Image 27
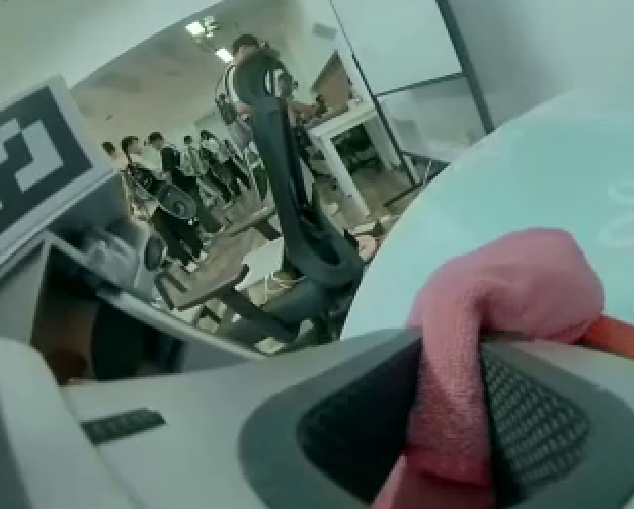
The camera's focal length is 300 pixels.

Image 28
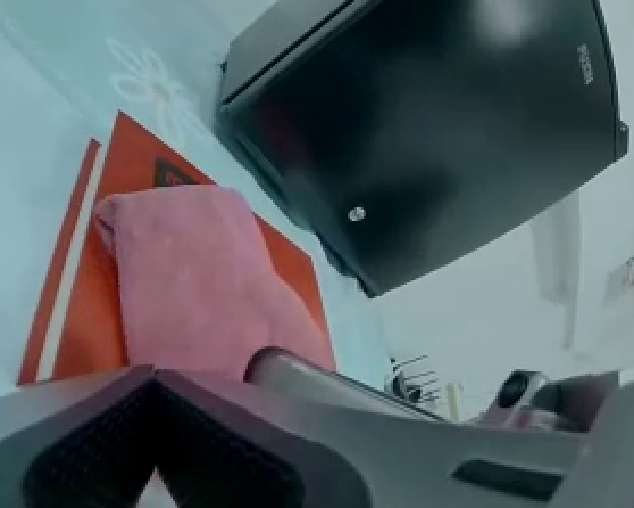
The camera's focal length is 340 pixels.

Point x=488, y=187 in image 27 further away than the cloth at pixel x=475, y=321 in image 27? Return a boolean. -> true
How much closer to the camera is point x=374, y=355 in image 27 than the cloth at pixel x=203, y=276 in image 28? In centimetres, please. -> 6.7
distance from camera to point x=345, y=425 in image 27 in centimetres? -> 7.8
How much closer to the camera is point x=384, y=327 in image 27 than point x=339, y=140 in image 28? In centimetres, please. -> 13.3
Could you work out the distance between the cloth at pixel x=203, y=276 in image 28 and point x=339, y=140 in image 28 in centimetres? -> 28.2
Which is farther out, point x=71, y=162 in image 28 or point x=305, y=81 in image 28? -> point x=305, y=81 in image 28
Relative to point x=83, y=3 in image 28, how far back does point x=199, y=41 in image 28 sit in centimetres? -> 26.1
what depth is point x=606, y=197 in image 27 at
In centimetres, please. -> 18.0
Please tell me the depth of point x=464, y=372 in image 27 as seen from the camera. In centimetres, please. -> 8.9
